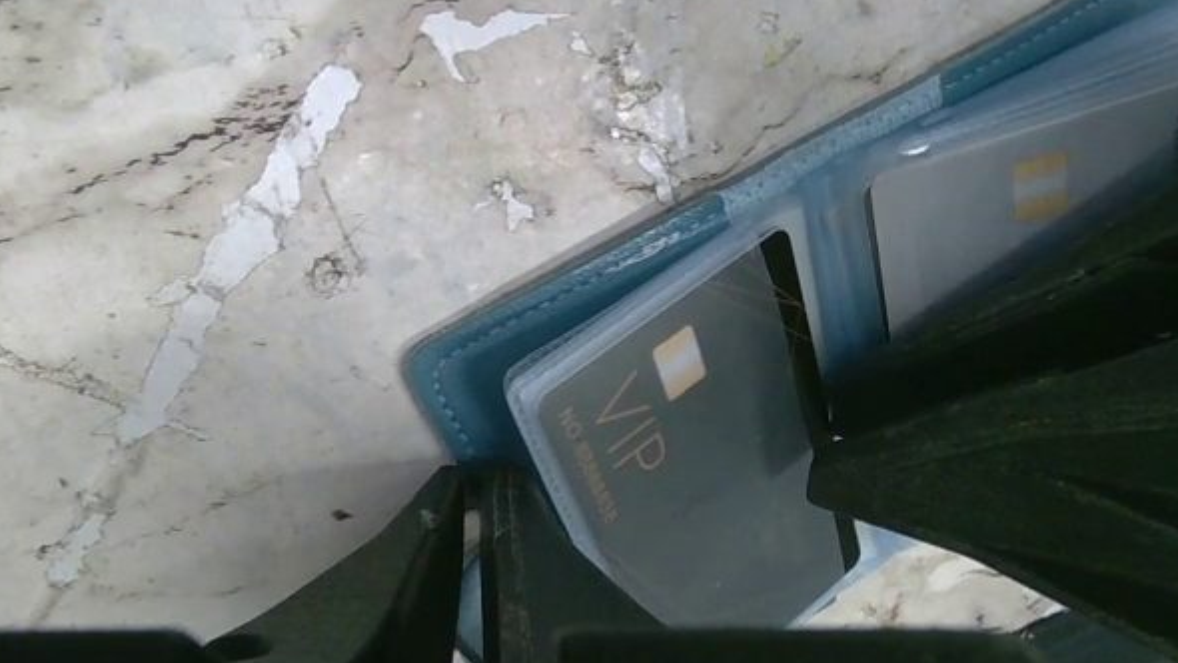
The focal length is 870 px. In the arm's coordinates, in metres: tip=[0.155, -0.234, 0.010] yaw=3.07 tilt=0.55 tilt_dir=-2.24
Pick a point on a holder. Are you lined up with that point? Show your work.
Holder: at (540, 334)
Where the gripper would land: (470, 474)
Offset right in the picture ≈ 0.011 m
Offset up in the picture ≈ 0.026 m
Picture right, in the arm's axes = (cos(yaw), sin(yaw)) = (cos(3.07), sin(3.07)) = (-0.997, 0.072)
Picture up, in the arm's axes = (-sin(yaw), cos(yaw)) = (-0.072, -0.997)
Move = offset right × picture right + offset up × picture up = 0.011 × (-0.997, 0.072) + 0.026 × (-0.072, -0.997) = (-0.013, -0.025) m
Target = tip + move = (0.155, -0.234) + (-0.013, -0.025) = (0.142, -0.259) m
Distance to move = √((-0.013)² + (-0.025)²) = 0.028 m
Lined up (within 0.02 m)? 0.028 ≥ 0.02, so no
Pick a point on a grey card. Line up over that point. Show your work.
Grey card: at (1019, 204)
Where the gripper would land: (470, 474)
Offset right in the picture ≈ 0.095 m
Offset up in the picture ≈ 0.043 m
Picture right, in the arm's axes = (cos(yaw), sin(yaw)) = (cos(3.07), sin(3.07)) = (-0.997, 0.072)
Picture up, in the arm's axes = (-sin(yaw), cos(yaw)) = (-0.072, -0.997)
Move = offset right × picture right + offset up × picture up = 0.095 × (-0.997, 0.072) + 0.043 × (-0.072, -0.997) = (-0.098, -0.036) m
Target = tip + move = (0.155, -0.234) + (-0.098, -0.036) = (0.057, -0.270) m
Distance to move = √((-0.098)² + (-0.036)²) = 0.104 m
Lined up before moving (within 0.02 m)? 0.104 ≥ 0.02, so no
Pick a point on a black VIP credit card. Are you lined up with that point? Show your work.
Black VIP credit card: at (685, 456)
Where the gripper would land: (470, 474)
Offset right in the picture ≈ 0.036 m
Offset up in the picture ≈ 0.002 m
Picture right, in the arm's axes = (cos(yaw), sin(yaw)) = (cos(3.07), sin(3.07)) = (-0.997, 0.072)
Picture up, in the arm's axes = (-sin(yaw), cos(yaw)) = (-0.072, -0.997)
Move = offset right × picture right + offset up × picture up = 0.036 × (-0.997, 0.072) + 0.002 × (-0.072, -0.997) = (-0.036, 0.001) m
Target = tip + move = (0.155, -0.234) + (-0.036, 0.001) = (0.119, -0.233) m
Distance to move = √((-0.036)² + 0.001²) = 0.036 m
Lined up (within 0.02 m)? 0.036 ≥ 0.02, so no
